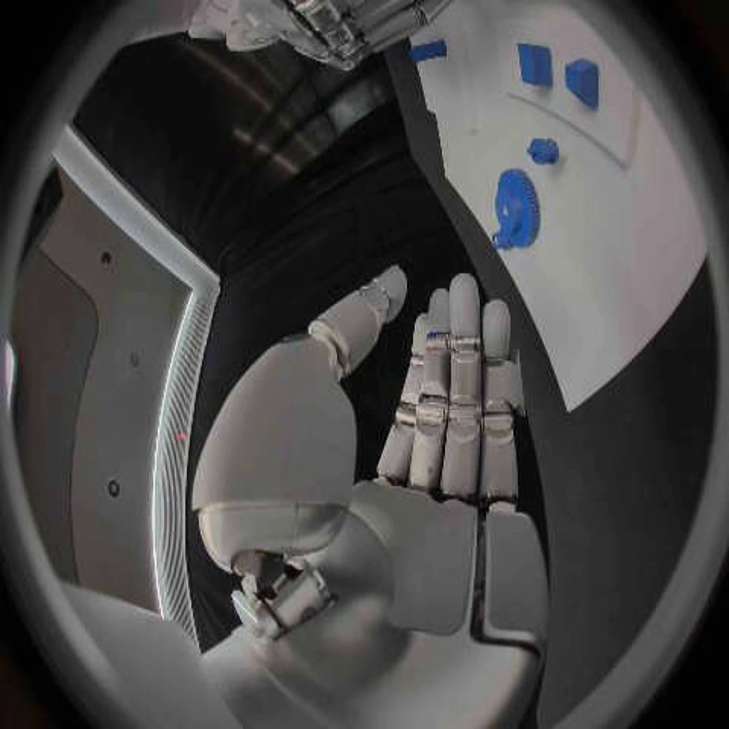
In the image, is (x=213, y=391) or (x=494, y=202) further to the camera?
(x=213, y=391)

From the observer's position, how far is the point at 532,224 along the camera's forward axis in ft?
0.399

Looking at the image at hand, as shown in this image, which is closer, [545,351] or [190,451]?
[545,351]

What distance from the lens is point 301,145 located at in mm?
899

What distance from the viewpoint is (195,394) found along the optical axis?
1.240m

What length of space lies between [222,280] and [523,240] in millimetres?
2121

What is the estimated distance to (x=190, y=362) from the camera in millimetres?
1229

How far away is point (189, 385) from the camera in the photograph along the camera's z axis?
119.9 cm

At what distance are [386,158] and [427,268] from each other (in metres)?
0.755

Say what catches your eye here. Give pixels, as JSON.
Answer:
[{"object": "board", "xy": [638, 274]}]

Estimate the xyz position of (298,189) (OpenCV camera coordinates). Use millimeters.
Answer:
(-440, -940, 1140)

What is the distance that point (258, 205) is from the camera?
1174 mm

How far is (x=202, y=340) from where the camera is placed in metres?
1.347

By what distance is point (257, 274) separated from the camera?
1.287 m

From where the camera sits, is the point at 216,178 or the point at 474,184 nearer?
the point at 474,184

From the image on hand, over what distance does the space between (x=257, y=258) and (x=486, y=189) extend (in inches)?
62.09

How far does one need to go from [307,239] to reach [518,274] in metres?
1.185

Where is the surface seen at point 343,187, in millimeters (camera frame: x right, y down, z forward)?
(-130, -898, 1112)
